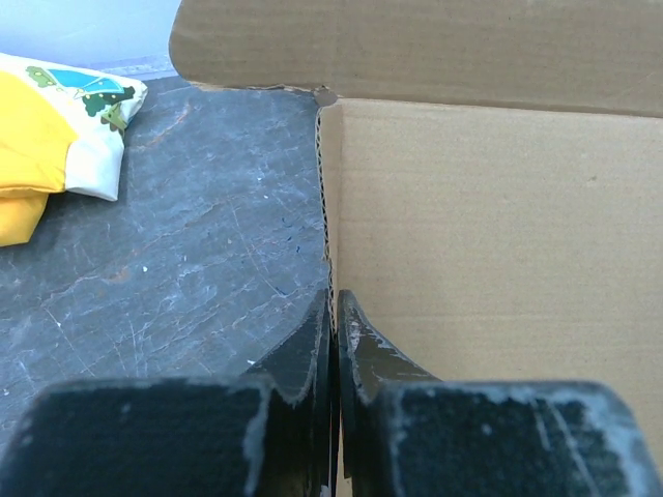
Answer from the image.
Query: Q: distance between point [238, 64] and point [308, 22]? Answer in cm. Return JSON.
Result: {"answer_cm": 2.7}
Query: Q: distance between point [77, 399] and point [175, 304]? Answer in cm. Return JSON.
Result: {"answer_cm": 30.6}
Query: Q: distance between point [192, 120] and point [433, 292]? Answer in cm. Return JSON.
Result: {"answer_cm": 37.6}
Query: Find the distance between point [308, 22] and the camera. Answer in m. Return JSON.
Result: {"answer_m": 0.132}
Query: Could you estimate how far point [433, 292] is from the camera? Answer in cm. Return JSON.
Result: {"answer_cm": 15.7}
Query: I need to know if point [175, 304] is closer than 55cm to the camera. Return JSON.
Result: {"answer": true}
